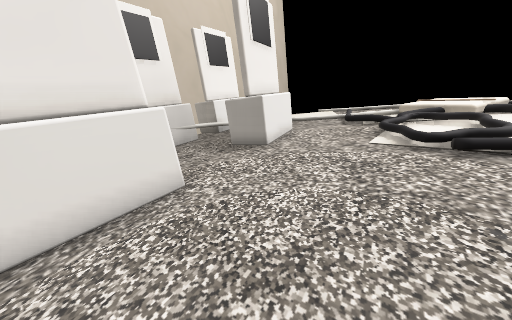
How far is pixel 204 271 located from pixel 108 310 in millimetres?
62

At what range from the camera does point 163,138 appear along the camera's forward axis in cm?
25.8

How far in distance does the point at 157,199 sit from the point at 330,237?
0.747 ft

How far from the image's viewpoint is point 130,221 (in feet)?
0.717

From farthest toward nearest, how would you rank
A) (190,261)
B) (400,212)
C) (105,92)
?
(105,92) > (400,212) > (190,261)

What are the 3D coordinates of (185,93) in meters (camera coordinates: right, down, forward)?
(-0.478, -0.451, 1.264)

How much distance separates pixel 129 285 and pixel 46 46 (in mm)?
248

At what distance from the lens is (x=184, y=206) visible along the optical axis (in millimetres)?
236

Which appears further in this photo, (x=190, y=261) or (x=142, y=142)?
(x=142, y=142)

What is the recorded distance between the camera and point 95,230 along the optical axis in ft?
0.689

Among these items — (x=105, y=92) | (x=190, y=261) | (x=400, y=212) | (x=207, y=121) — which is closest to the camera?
(x=190, y=261)

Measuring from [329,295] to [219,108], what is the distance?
738mm

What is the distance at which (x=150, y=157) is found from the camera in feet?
0.811

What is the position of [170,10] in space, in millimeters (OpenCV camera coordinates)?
(-521, -911, 1136)

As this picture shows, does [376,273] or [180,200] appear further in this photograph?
[180,200]

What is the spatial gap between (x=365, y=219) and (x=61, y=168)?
297mm

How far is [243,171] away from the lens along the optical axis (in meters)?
0.326

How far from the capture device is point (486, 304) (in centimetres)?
9.9

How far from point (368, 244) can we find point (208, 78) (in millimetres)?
777

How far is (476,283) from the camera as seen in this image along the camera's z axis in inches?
4.30

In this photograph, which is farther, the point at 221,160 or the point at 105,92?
the point at 221,160

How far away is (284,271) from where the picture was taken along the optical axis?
0.434ft

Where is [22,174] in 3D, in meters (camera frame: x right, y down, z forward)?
(-0.207, 0.013, 0.165)
